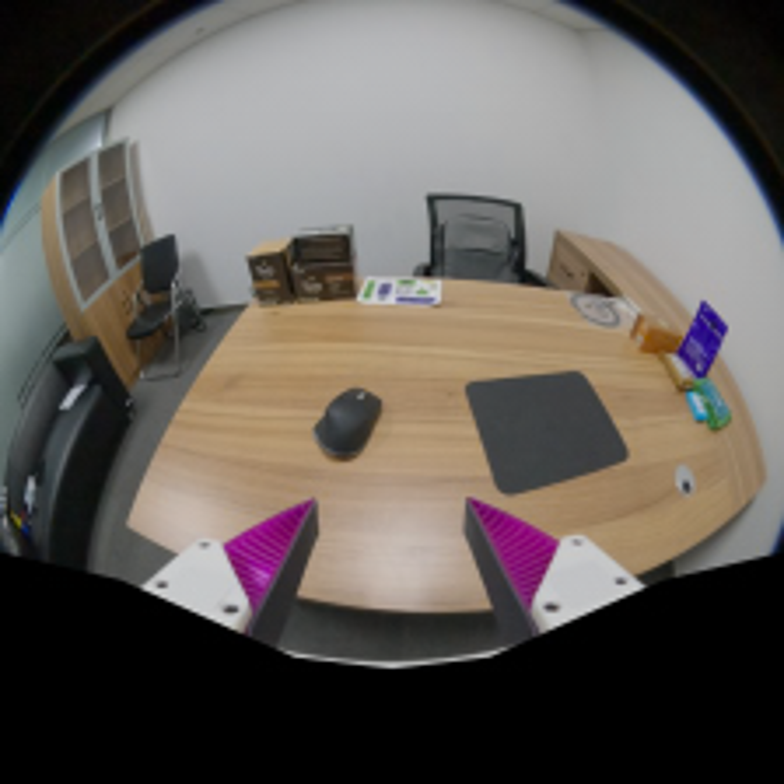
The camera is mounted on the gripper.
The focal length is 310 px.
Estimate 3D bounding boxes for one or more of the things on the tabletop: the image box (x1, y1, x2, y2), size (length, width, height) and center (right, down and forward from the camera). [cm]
- black computer mouse: [315, 388, 382, 458]; [10.4, 7.0, 4.7]; [-5.6, 4.6, 42.5] cm

